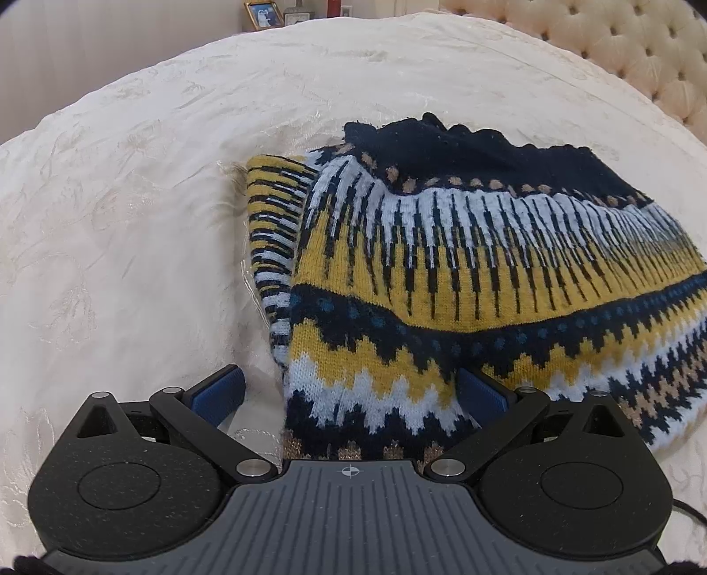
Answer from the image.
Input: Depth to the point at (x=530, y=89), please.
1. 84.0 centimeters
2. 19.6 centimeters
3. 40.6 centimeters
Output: 3
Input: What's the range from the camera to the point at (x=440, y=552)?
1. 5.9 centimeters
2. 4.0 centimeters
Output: 2
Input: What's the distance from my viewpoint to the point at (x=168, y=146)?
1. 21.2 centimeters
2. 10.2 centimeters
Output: 1
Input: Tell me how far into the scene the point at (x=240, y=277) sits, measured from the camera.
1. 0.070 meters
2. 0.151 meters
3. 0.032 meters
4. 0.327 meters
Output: 2
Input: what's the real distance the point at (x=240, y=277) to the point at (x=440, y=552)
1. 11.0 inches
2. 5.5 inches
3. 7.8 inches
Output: 2
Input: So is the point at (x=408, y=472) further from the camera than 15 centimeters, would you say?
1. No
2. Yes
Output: 1
